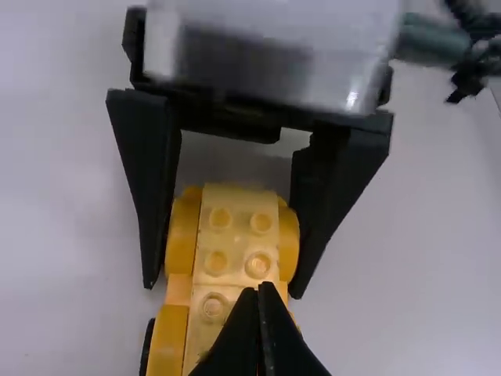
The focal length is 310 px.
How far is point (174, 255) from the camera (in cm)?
12.5
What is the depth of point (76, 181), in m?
0.160
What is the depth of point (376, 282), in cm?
17.3
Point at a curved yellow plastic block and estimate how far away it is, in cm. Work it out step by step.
Pixel: (169, 330)
Opposite edges: (152, 339), (184, 343)
Span in the image = √((184 − 152)² + (343 − 339)²) = 32 px
True span ≈ 1.2 cm
Distance = focal length × true span ÷ span in the image = 310 × 1.2 ÷ 32 = 11.6 cm
